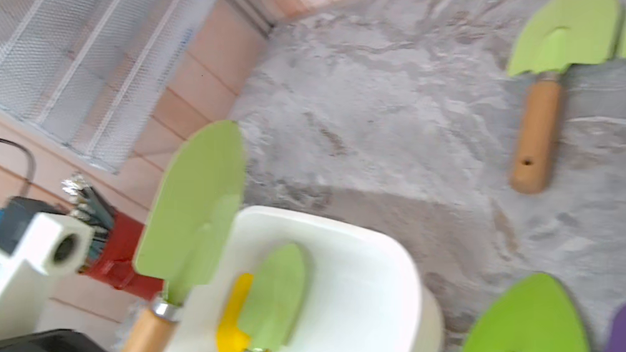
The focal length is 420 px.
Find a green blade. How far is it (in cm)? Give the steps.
Pixel: (199, 196)
Endpoints: (165, 283), (229, 121)
Size in pixels = √((229 - 165)² + (283 - 121)²) = 174 px
Actual size ≈ 9.5 cm
Distance from the camera = focal length · actual size / size in pixels = 420 · 9.5 / 174 = 22.9 cm
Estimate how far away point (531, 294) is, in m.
0.271
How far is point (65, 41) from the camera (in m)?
0.573
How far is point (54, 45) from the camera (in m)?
0.566
